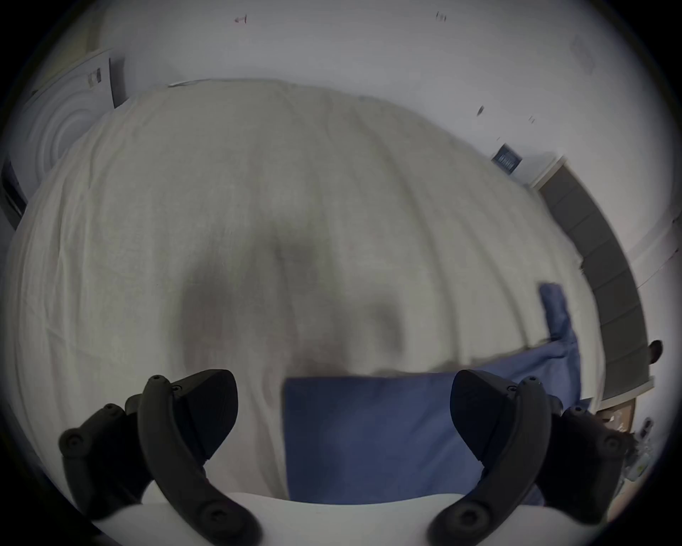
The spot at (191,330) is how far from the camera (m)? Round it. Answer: 0.11
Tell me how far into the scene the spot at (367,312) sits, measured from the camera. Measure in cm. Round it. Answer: 15
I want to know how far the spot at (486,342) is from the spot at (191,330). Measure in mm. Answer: 266
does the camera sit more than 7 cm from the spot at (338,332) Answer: yes
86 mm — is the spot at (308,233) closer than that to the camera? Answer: no
